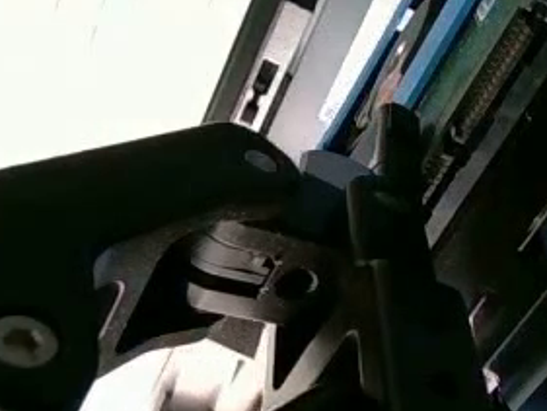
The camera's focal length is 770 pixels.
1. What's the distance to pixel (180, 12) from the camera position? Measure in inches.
18.5 in
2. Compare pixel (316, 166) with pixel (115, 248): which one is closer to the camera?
pixel (115, 248)
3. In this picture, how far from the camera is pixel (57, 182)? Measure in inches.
3.7 in
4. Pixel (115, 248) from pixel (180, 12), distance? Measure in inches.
15.7 in
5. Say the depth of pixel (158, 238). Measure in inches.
3.7 in
